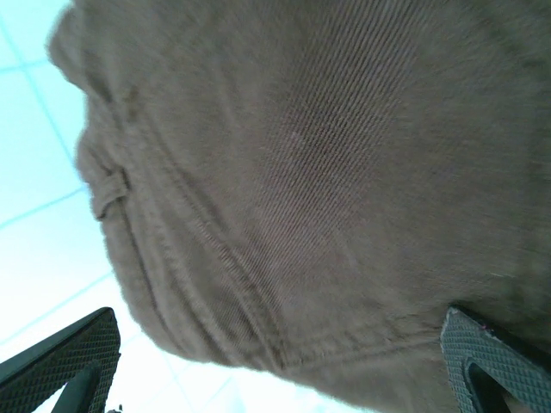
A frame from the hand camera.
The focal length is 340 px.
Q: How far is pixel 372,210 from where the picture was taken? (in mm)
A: Depth: 97 mm.
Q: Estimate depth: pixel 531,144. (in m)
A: Maybe 0.07 m.
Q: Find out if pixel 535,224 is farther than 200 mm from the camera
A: No.
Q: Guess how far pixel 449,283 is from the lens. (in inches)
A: Looks like 4 in.
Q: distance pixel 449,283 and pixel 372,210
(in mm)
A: 29 mm
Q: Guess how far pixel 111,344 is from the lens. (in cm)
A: It's about 9 cm away.
